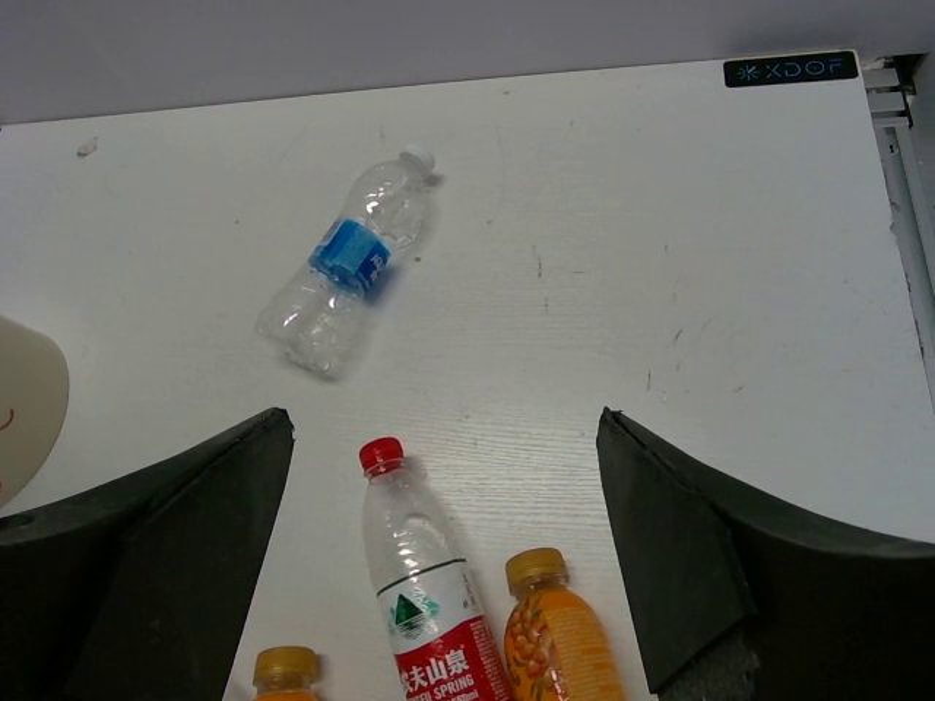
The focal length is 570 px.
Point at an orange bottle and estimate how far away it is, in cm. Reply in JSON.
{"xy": [563, 643], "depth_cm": 32.5}
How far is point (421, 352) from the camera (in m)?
0.484
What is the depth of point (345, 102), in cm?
61.7
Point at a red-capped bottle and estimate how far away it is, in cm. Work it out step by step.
Location: (425, 599)
Edges: (375, 590), (466, 562)
Apparent size = √((466 - 375)² + (590 - 562)²) = 95 px
True size ≈ 6.1 cm
Distance = focal length × true size / apparent size = 570 × 6.1 / 95 = 36.6 cm
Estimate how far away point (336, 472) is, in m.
0.458
